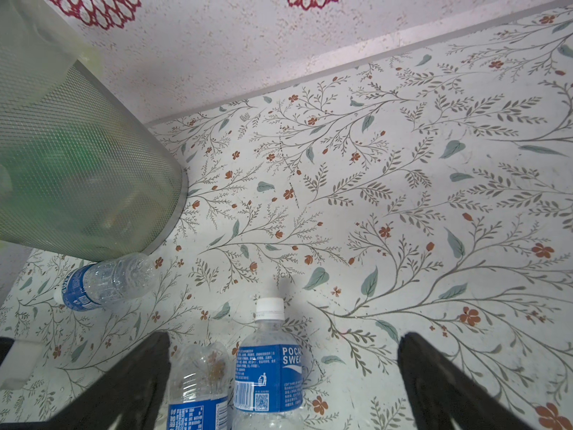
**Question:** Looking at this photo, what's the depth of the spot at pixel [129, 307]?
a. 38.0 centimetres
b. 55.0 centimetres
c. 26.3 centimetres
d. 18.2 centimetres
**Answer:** a

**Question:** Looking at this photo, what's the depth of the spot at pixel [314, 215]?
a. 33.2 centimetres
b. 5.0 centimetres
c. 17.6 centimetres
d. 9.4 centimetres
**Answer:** a

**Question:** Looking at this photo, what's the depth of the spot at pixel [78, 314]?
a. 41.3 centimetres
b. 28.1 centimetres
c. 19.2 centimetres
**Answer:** a

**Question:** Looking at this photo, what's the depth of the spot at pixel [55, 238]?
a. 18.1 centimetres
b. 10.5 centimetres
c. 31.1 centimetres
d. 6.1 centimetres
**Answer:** c

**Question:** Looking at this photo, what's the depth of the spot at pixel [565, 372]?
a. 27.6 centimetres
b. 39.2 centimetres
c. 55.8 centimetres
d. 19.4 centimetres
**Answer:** d

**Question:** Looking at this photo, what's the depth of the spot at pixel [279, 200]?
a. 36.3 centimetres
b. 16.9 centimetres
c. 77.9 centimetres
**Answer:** a

